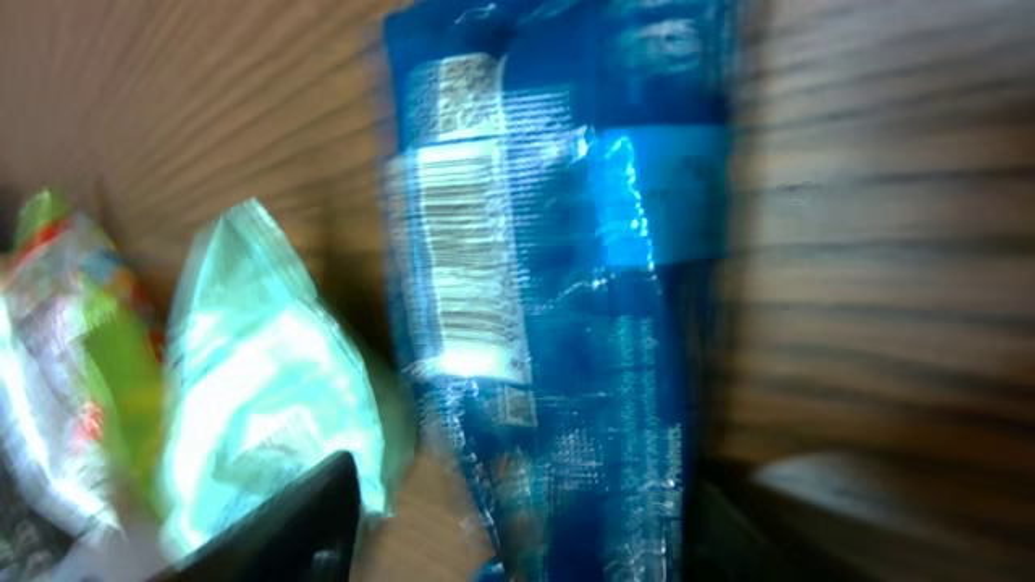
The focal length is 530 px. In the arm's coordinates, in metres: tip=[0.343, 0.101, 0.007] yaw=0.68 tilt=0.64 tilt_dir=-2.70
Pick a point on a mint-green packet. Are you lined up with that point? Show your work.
Mint-green packet: pixel (270, 393)
Spot straight below the gripper: (511, 480)
Offset right in the picture ≈ -0.062 m
Offset up in the picture ≈ 0.003 m
Picture right, in the arm's axes = (cos(yaw), sin(yaw)) = (cos(0.68), sin(0.68)) = (0.778, 0.629)
Picture up, in the arm's axes = (-sin(yaw), cos(yaw)) = (-0.629, 0.778)
Move = offset right · picture right + offset up · picture up = -0.062 · (0.778, 0.629) + 0.003 · (-0.629, 0.778) = (-0.050, -0.037) m
Goal = tip + move = (0.343, 0.101) + (-0.050, -0.037) = (0.293, 0.064) m
Distance to move = √((-0.050)² + (-0.037)²) = 0.062 m
Lined up (within 0.02 m)? 0.062 ≥ 0.02, so no
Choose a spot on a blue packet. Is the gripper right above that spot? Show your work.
Blue packet: pixel (555, 196)
Spot straight below the gripper: (511, 480)
Offset right in the picture ≈ 0.010 m
Offset up in the picture ≈ 0.052 m
Picture right, in the arm's axes = (cos(yaw), sin(yaw)) = (cos(0.68), sin(0.68)) = (0.778, 0.629)
Picture up, in the arm's axes = (-sin(yaw), cos(yaw)) = (-0.629, 0.778)
Move = offset right · picture right + offset up · picture up = 0.010 · (0.778, 0.629) + 0.052 · (-0.629, 0.778) = (-0.025, 0.047) m
Goal = tip + move = (0.343, 0.101) + (-0.025, 0.047) = (0.318, 0.148) m
Distance to move = √((-0.025)² + 0.047²) = 0.053 m
Lined up (within 0.02 m)? 0.053 ≥ 0.02, so no
